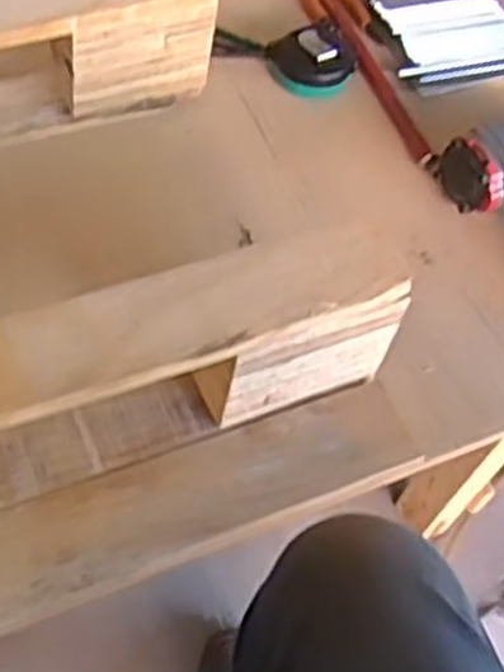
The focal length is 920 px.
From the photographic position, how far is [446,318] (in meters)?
0.684

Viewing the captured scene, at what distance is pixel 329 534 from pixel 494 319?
19.8 cm

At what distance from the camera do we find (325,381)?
1.966ft

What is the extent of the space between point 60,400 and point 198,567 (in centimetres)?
67.7

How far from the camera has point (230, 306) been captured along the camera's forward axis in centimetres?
51.6

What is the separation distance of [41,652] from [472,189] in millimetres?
666

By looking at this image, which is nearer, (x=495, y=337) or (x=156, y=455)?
(x=156, y=455)

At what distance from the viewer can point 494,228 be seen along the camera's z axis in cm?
72.0

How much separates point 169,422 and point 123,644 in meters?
0.559

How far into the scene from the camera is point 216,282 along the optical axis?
0.525 metres

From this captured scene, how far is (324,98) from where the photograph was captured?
0.777 m

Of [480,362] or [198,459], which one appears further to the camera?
[480,362]

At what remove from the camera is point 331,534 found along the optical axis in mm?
677

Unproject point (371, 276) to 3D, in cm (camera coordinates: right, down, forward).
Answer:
(6.9, -3.5, 53.9)

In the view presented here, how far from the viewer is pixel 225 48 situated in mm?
795

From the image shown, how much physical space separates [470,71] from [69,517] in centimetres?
51.9

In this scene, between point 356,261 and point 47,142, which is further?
point 47,142

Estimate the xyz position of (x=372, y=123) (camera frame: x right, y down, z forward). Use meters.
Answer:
(0.101, -0.179, 0.771)

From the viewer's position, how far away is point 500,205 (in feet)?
2.292

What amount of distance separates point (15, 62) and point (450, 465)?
0.683 meters

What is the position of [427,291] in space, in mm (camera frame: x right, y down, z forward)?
(129, -34, 690)
